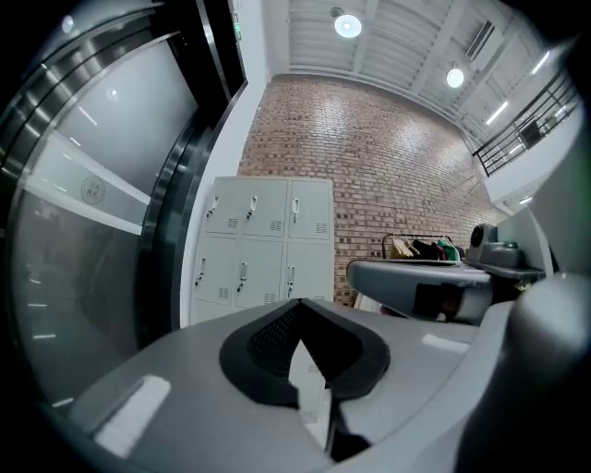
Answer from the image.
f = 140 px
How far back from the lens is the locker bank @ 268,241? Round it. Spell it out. Eighty-six centimetres
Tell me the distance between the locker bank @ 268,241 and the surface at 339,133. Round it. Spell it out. One hundred eighty-two centimetres
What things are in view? A glass door, metal lockers, a brick wall, ceiling lights, a railing, a rack with clothes-like items and grey machine parts are in view.
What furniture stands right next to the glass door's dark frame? Lockers
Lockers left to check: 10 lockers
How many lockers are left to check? There are 10 lockers left to check.
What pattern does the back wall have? The back wall has a pattern of rows of bricks.
